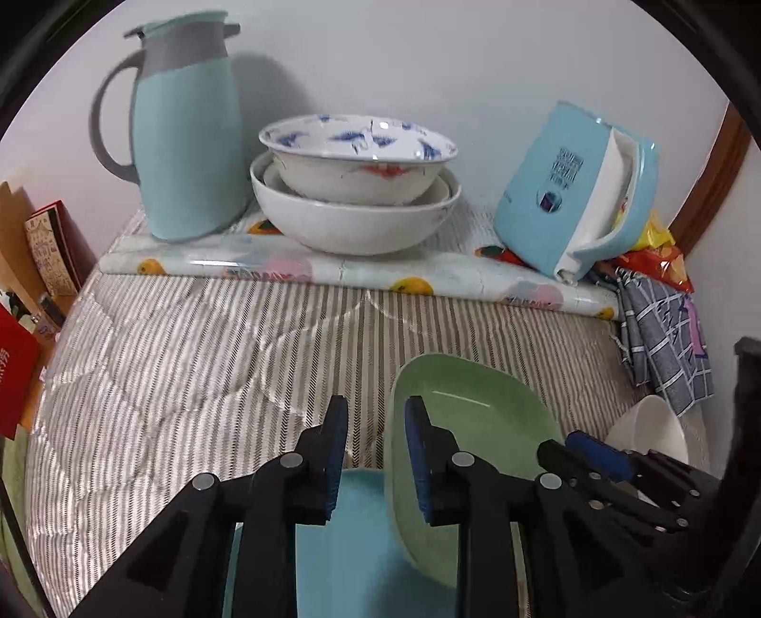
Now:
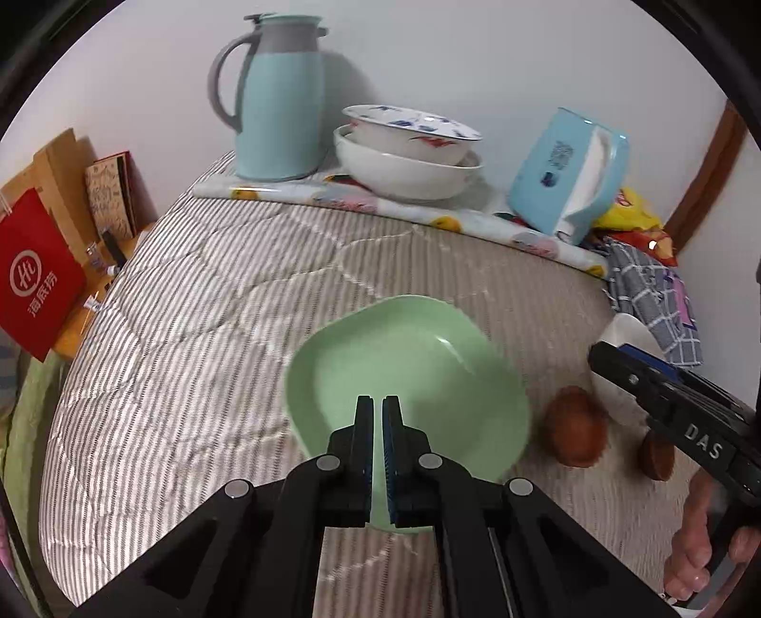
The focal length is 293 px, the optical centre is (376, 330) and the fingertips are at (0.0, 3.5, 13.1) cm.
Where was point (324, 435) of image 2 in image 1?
out of view
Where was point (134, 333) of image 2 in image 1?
[63, 471]
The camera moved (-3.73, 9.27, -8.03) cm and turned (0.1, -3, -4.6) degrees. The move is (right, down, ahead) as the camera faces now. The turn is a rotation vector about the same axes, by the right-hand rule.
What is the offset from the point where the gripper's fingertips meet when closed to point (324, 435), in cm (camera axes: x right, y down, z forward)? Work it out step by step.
Same point in image 1: out of view, so can't triangulate
Estimated depth ≈ 17.0 cm
Right of the camera ≈ -3.2 cm
Down from the camera ≈ 6.5 cm
Offset = (right, down, depth) - fingertips = (-3.2, 6.5, 17.0) - (0.0, 3.5, 13.1) = (-3.2, 3.0, 3.9) cm
Would closing now pinch that exact spot? no
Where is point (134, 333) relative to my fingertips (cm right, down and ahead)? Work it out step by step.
Same point in image 1: (63, 471)
Lens distortion: too large to triangulate
Estimated depth ≈ 20.1 cm
Right of the camera ≈ -22.2 cm
Down from the camera ≈ 0.3 cm
Offset = (right, down, depth) - fingertips = (-22.2, 0.3, 20.1) - (0.0, 3.5, 13.1) = (-22.2, -3.2, 7.0) cm
Would closing now pinch that exact spot? no
